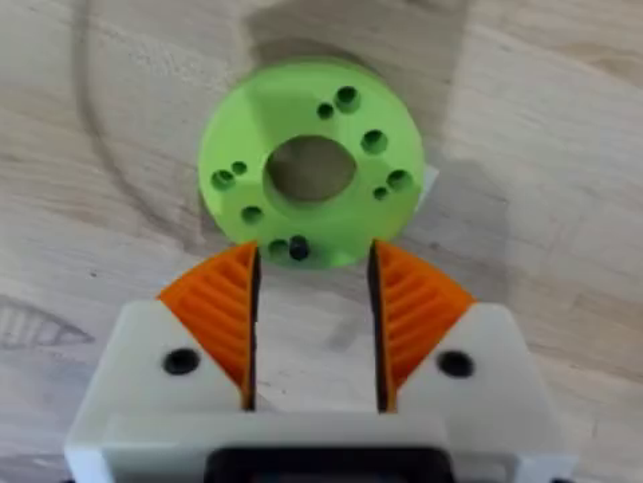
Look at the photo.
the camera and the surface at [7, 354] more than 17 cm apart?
yes
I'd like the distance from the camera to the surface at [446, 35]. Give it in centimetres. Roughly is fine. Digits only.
18
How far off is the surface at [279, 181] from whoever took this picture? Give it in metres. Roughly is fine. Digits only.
0.21
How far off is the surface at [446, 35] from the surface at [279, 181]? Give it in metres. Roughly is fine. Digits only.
0.09
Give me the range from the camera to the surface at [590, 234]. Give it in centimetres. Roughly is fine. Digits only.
23
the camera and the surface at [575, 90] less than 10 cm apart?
no
